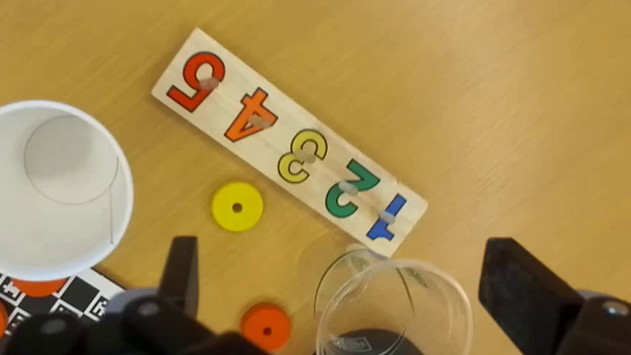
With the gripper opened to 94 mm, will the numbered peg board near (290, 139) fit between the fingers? Yes.
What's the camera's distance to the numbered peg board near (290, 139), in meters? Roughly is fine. Around 0.37 m.
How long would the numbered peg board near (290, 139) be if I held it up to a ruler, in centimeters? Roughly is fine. Around 22 cm.
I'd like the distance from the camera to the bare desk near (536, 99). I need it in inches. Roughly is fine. Around 16 in.
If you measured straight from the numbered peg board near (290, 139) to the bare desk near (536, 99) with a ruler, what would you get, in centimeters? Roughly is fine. Around 20 cm.
